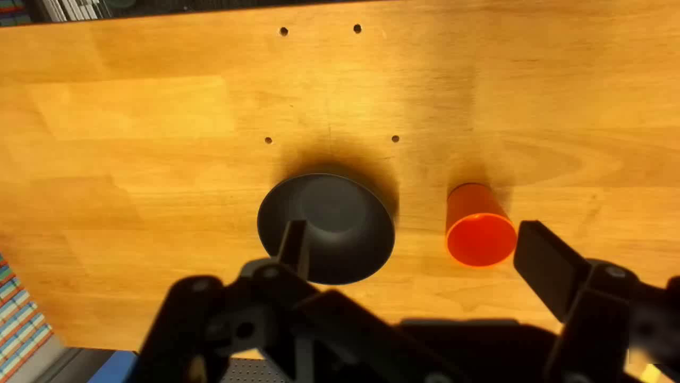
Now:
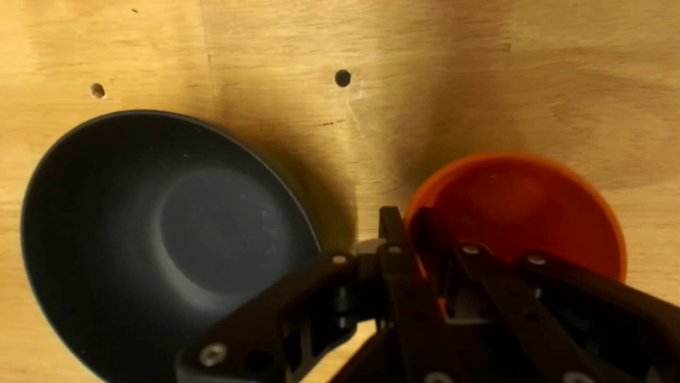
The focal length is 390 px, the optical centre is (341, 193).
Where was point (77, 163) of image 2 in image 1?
[281, 187]
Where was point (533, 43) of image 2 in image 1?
[482, 128]
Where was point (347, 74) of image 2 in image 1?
[397, 137]
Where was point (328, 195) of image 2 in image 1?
[385, 188]
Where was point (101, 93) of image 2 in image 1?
[270, 141]
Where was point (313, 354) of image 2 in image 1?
on the gripper
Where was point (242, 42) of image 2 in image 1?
[346, 122]
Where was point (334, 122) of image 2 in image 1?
[390, 157]
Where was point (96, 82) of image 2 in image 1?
[268, 136]
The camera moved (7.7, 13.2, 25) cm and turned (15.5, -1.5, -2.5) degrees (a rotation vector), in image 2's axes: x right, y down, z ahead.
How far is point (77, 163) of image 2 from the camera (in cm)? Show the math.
Same point in image 1: (281, 187)
Lens distortion: small
Corrected for the turn = (281, 187) rotated by (-15.5, 1.5, 2.5) degrees = (288, 292)
Disparity in x = 288 - 77 = 211 px
Pixels from centre = 288 - 341 = -53 px
Depth = (focal length * move right - pixels from centre * move ahead) / disparity = (390 * 7.7 - (-53) * 25) / 211 = (3003 - (-1325)) / 211 = 4328 / 211 = 20.5 cm
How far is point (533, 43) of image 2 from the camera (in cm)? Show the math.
Same point in image 1: (482, 128)
Lens distortion: small
Corrected for the turn = (482, 128) rotated by (-15.5, 1.5, 2.5) degrees = (493, 241)
Disparity in y = 241 - 43 = 198 px
Pixels from centre = 241 - 193 = 48 px
Depth = (focal length * move down - pixels from centre * move ahead) / disparity = (390 * 13.2 - 48 * 25) / 198 = (5148 - 1200) / 198 = 3948 / 198 = 19.9 cm
